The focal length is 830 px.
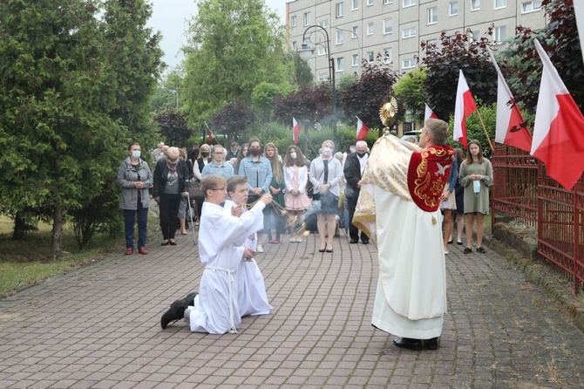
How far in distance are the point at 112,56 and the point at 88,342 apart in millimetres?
8434

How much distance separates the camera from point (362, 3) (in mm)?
74625

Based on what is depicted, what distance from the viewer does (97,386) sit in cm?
627

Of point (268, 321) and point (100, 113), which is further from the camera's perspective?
point (100, 113)

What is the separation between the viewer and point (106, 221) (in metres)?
15.7

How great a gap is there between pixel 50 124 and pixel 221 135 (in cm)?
4602

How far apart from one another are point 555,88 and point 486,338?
7.80 feet

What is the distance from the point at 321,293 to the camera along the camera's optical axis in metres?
10.2

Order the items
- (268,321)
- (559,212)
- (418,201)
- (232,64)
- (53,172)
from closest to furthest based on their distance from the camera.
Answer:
(418,201) < (268,321) < (559,212) < (53,172) < (232,64)

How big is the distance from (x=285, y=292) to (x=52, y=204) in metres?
5.13

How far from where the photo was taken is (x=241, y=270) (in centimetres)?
873

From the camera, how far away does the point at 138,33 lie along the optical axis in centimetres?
1658

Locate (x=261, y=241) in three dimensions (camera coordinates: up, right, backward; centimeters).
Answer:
(-84, -54, -1487)

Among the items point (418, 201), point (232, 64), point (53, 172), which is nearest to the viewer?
point (418, 201)

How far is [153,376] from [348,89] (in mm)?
35363

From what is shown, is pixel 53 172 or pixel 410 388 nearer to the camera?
pixel 410 388

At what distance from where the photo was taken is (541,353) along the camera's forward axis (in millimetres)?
7008

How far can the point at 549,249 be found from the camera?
10977 millimetres

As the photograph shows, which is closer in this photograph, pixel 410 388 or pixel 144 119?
pixel 410 388

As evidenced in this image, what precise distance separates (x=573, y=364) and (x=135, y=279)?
259 inches

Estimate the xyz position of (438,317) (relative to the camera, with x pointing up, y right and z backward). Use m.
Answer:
(-1.07, 1.27, -7.25)

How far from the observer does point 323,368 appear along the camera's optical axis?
6.71m

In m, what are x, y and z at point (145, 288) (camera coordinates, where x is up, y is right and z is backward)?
(-1.22, -1.90, -10.77)
